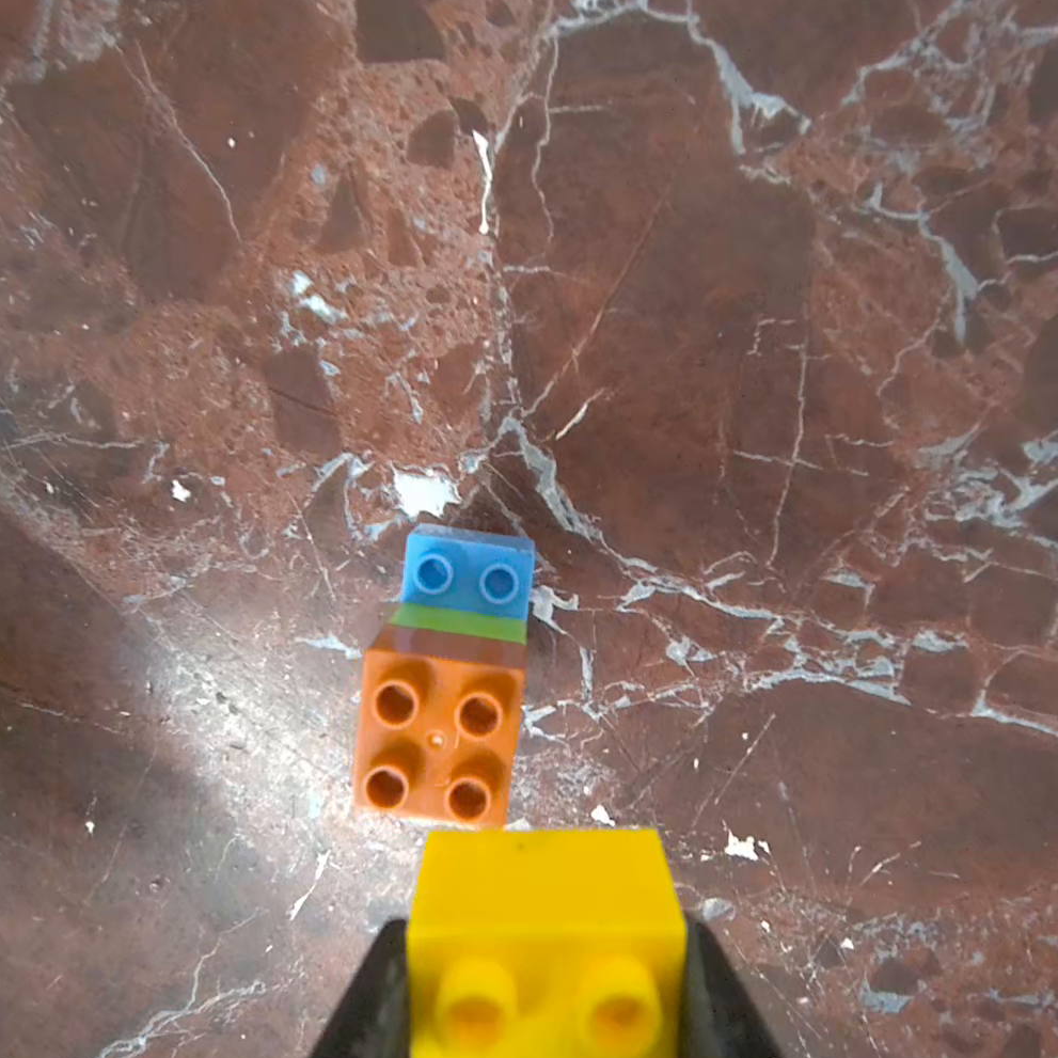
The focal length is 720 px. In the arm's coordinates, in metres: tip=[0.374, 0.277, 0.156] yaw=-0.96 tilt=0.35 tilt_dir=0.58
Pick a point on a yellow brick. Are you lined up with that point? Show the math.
Yellow brick: at (545, 932)
Where the gripper would land: (545, 950)
Error right in the image ~ 0.000 m
Error up in the image ~ 0.011 m
Image right, in the arm's axes = (cos(yaw), sin(yaw)) = (cos(-0.96), sin(-0.96)) = (0.574, -0.819)
Image up, in the arm's axes = (-sin(yaw), cos(yaw)) = (0.819, 0.574)
Move = error right * image right + error up * image up = 0.000 * (0.574, -0.819) + 0.011 * (0.819, 0.574) = (0.009, 0.006) m
Target = tip + move = (0.374, 0.277) + (0.009, 0.006) = (0.383, 0.283) m
Distance to move = sqrt(0.009**2 + 0.006**2) = 0.011 m
Lined up (within 0.02 m)? 0.011 < 0.02, so yes
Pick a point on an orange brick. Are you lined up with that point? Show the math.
Orange brick: at (438, 724)
Where the gripper would land: (545, 950)
Error right in the image ~ -0.021 m
Error up in the image ~ 0.011 m
Image right, in the arm's axes = (cos(yaw), sin(yaw)) = (cos(-0.96), sin(-0.96)) = (0.574, -0.819)
Image up, in the arm's axes = (-sin(yaw), cos(yaw)) = (0.819, 0.574)
Move = error right * image right + error up * image up = -0.021 * (0.574, -0.819) + 0.011 * (0.819, 0.574) = (-0.003, 0.024) m
Target = tip + move = (0.374, 0.277) + (-0.003, 0.024) = (0.371, 0.301) m
Distance to move = sqrt((-0.003)**2 + 0.024**2) = 0.024 m
Lined up (within 0.02 m)? 0.024 >= 0.02, so no
